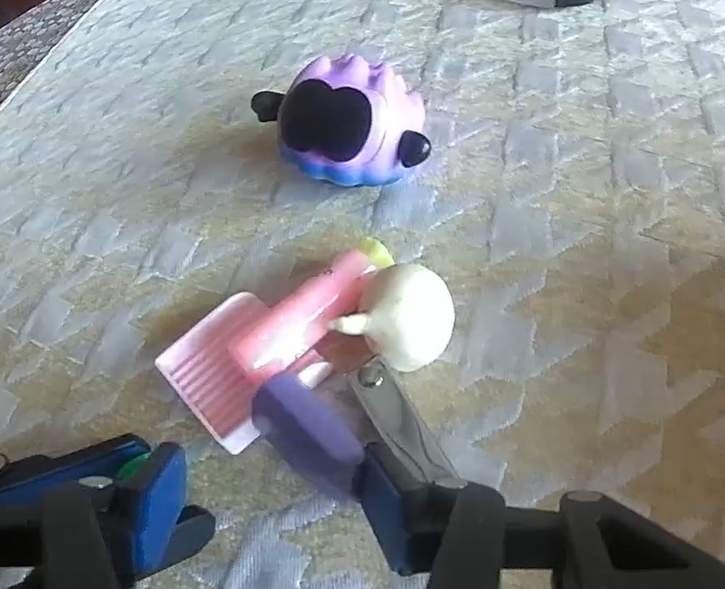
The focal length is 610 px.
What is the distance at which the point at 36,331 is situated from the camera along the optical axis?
0.22m

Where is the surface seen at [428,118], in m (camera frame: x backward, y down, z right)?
(-0.251, -0.074, 0.029)

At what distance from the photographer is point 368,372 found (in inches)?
6.96

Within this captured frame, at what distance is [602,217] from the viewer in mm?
205

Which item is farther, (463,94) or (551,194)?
(463,94)

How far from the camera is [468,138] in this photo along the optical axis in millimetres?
240

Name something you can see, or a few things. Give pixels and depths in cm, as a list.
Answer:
- purple block (307, 423): 13.9 cm

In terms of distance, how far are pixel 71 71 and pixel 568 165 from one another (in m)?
0.32

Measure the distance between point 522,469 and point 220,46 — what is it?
0.28m

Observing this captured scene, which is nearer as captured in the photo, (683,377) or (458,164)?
(683,377)

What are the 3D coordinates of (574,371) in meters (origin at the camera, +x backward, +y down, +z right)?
(-0.175, 0.022, 0.064)

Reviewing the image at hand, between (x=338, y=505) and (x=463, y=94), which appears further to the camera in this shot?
(x=463, y=94)

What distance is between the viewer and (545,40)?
0.27m

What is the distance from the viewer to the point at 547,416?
0.17 m

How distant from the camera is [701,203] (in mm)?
201

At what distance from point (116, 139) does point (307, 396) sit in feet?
0.69

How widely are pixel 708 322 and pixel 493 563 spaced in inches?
5.63

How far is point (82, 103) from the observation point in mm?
324
